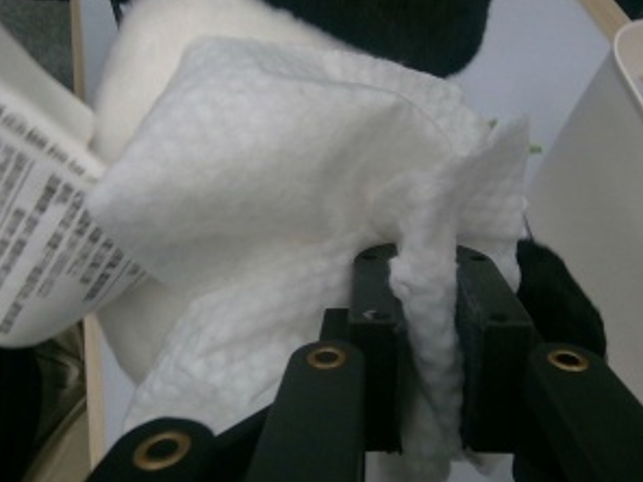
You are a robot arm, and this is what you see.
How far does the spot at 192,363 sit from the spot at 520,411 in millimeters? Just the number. 64
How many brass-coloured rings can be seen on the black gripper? There are three brass-coloured rings on the gripper.
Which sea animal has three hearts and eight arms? The octopus has three hearts and eight arms.
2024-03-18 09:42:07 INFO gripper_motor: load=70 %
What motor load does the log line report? The log line reports a motor load of 70 %.
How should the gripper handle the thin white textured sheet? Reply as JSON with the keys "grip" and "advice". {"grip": "gentle pinch on a bunched fold", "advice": "Lift it slowly so it doesn't tear or drag nearby things along."}
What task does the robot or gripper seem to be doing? Picking up or moving a wipe
